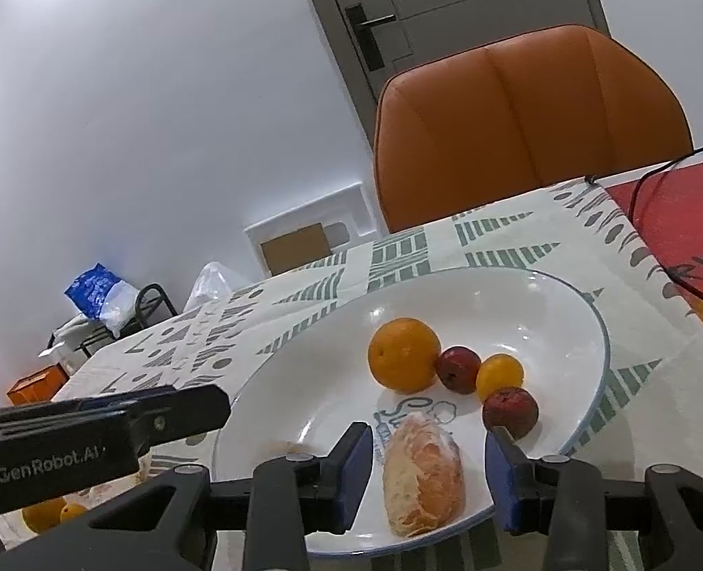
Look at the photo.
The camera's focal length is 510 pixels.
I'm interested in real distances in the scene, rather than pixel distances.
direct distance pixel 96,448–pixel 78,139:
7 feet
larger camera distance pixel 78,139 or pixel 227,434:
pixel 78,139
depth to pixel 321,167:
6 feet
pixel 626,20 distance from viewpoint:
4 feet
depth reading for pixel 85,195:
6 feet
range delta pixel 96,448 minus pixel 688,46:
-3 feet
